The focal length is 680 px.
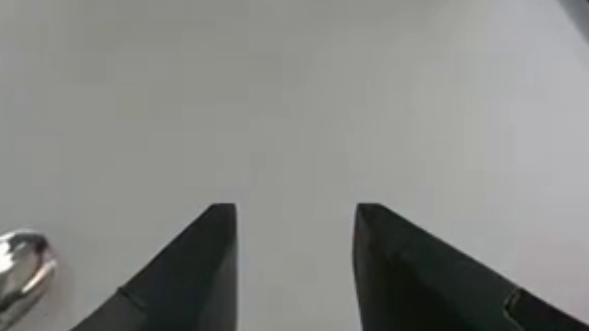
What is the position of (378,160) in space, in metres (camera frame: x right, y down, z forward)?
(0.041, -0.003, 0.343)

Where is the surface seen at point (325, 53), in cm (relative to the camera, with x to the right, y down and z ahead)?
(1.7, -6.3, 37.6)

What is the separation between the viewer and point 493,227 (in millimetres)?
333

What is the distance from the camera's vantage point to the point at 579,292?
1.058ft

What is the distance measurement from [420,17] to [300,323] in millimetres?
205

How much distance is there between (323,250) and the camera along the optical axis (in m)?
0.311

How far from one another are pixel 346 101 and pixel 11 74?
174mm

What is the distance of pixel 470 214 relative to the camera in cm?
33.5

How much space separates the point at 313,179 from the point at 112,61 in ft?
0.401

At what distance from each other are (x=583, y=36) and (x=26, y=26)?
1.072 feet

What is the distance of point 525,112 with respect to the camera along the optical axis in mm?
377

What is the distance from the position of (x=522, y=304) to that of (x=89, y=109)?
0.940 ft

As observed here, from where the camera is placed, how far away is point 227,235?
0.091m

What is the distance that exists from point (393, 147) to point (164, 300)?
28.6 cm

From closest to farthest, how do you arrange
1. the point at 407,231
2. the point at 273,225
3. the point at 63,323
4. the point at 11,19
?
1. the point at 407,231
2. the point at 63,323
3. the point at 273,225
4. the point at 11,19

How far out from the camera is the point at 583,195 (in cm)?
35.3

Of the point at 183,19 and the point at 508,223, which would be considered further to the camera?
the point at 183,19

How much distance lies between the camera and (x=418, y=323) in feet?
0.272

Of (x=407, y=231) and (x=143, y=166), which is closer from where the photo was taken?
(x=407, y=231)

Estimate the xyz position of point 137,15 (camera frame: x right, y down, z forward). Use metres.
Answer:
(-0.088, -0.084, 0.369)

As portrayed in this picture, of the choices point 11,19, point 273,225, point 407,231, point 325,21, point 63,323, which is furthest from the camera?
point 325,21

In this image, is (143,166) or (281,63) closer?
(143,166)

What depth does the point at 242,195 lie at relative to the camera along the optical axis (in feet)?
1.044
